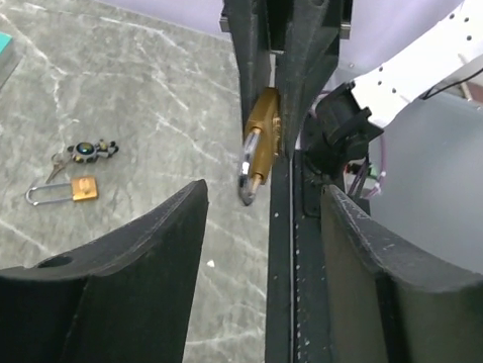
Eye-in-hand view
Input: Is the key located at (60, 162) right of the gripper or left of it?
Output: Left
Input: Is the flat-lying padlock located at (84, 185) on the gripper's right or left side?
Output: Left
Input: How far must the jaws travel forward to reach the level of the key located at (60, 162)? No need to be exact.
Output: Around 8 in
